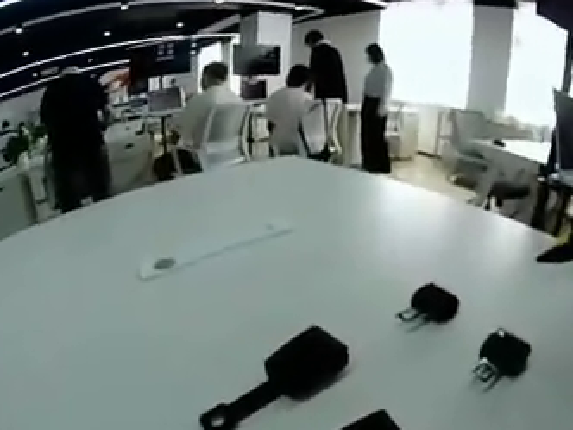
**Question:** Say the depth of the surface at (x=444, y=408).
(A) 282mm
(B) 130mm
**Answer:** (A) 282mm

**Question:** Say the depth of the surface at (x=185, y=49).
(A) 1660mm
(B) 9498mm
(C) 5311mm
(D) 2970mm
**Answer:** (D) 2970mm

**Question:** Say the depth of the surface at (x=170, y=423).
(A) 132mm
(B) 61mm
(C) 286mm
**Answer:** (C) 286mm

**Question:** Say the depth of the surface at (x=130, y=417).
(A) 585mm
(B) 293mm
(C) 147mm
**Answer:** (B) 293mm

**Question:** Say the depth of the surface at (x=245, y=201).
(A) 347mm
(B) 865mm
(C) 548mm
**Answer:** (B) 865mm

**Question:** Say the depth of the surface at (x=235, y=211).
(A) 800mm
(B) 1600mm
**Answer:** (A) 800mm

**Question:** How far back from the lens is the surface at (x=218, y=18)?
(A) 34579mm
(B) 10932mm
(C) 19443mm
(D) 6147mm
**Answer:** (D) 6147mm

